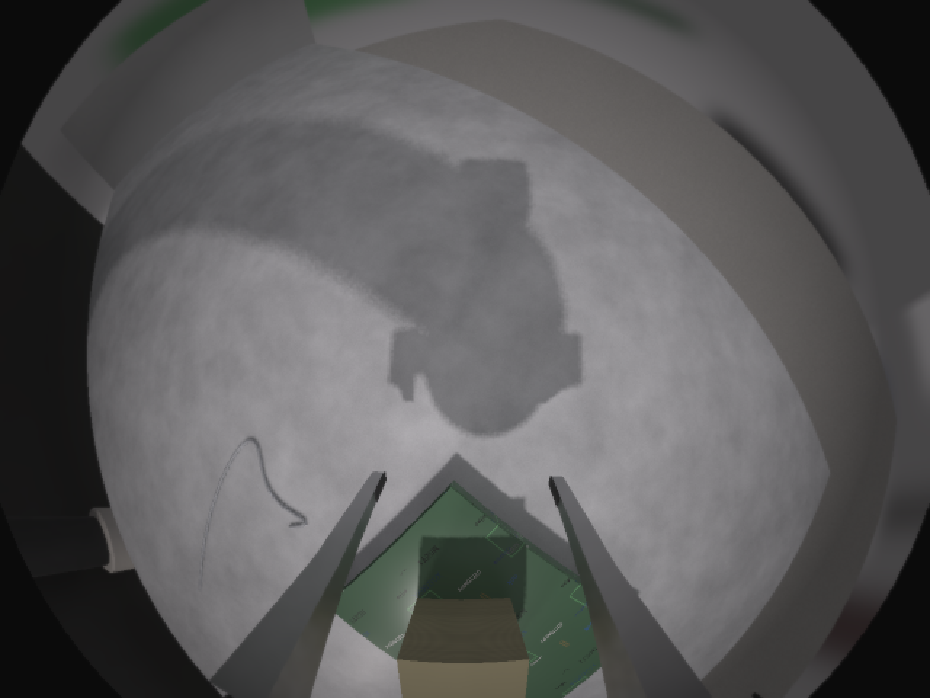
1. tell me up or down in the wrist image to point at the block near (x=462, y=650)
Looks like down.
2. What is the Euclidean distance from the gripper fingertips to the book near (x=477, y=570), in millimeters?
The book near (x=477, y=570) is 71 mm away.
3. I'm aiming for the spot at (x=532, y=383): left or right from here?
Right, judging by the image.
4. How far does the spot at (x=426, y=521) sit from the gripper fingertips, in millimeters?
It measures 51 mm.
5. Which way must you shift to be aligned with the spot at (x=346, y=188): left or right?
Left.
